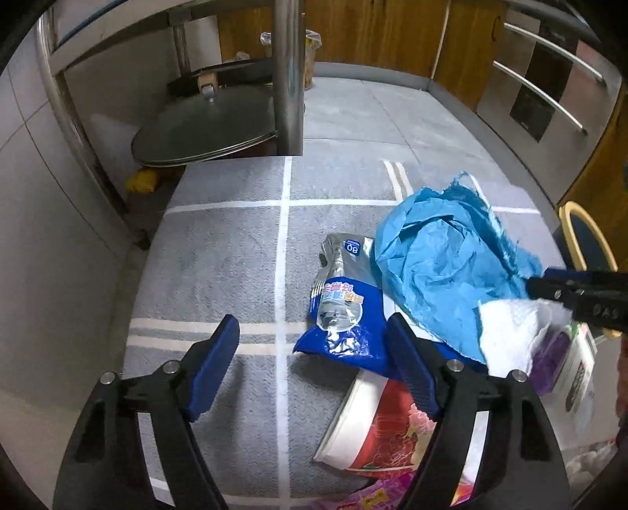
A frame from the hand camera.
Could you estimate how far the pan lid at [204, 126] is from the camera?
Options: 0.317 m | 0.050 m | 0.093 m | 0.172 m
0.317 m

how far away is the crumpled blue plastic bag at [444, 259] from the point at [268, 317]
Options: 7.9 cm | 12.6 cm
12.6 cm

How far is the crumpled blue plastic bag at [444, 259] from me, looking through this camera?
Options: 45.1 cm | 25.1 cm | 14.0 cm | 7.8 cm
14.0 cm

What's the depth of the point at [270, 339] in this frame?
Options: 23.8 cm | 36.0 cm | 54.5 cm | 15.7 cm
15.7 cm

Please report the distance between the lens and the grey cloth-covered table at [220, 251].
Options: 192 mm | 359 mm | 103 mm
192 mm

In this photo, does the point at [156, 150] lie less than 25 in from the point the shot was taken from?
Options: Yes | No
Yes

